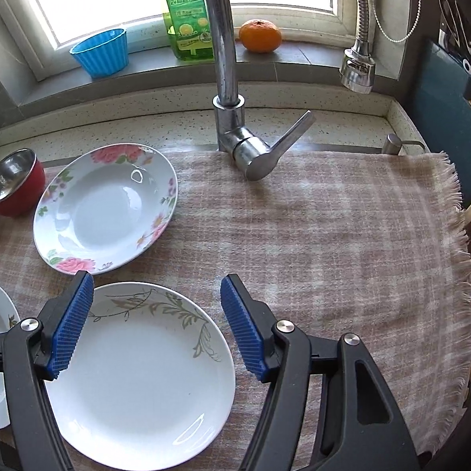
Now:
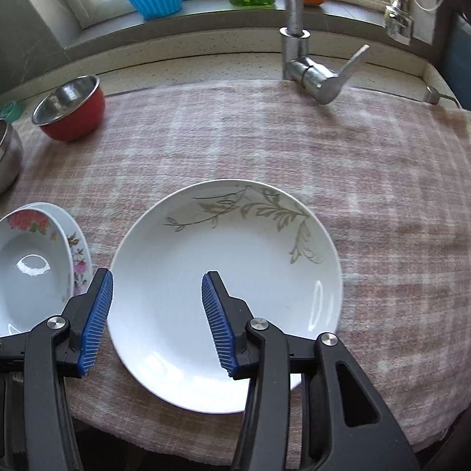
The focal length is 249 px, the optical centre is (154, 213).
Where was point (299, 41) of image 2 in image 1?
[232, 112]
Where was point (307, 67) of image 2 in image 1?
[241, 140]
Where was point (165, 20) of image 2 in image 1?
[109, 80]
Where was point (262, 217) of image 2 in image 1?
[169, 315]
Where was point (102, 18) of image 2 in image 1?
[56, 71]
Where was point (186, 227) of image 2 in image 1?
[102, 319]
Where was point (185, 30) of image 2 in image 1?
[129, 90]
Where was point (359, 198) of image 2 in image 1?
[279, 289]
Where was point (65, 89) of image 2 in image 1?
[7, 163]
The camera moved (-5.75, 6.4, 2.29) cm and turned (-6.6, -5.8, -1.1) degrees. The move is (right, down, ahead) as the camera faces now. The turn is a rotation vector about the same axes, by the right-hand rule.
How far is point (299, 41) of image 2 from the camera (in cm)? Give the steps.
Match in image 1: (232, 112)
Lens distortion: too large to triangulate
Depth by eye ≈ 19.9 cm
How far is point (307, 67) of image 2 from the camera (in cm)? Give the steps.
Match in image 1: (241, 140)
Lens distortion: too large to triangulate
Depth by eye ≈ 20.9 cm
